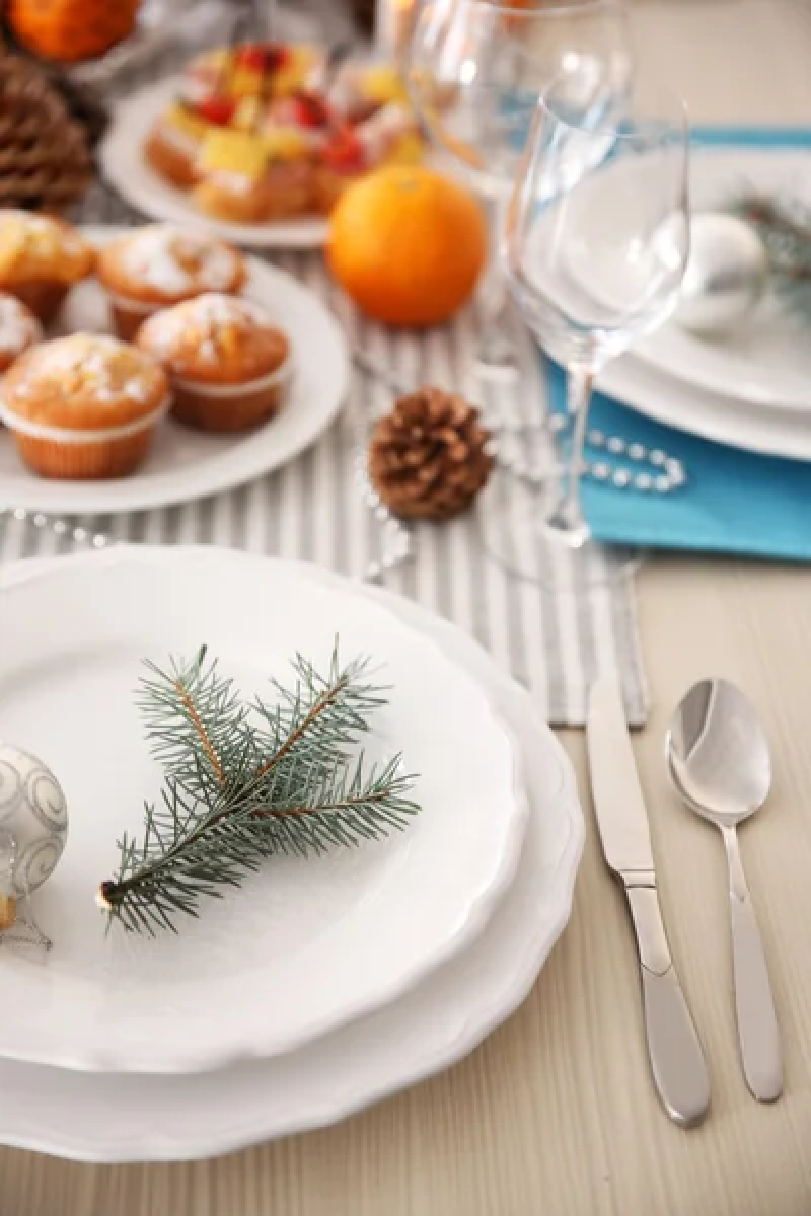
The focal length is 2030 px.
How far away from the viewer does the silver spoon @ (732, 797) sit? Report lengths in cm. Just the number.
76.8
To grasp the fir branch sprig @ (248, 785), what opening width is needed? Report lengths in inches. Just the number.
3.2
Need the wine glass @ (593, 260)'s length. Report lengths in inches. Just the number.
8.2
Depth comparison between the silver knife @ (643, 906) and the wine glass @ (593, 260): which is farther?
wine glass
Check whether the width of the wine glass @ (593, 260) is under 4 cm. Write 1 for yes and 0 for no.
0
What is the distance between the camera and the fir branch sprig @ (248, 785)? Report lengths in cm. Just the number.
70.6
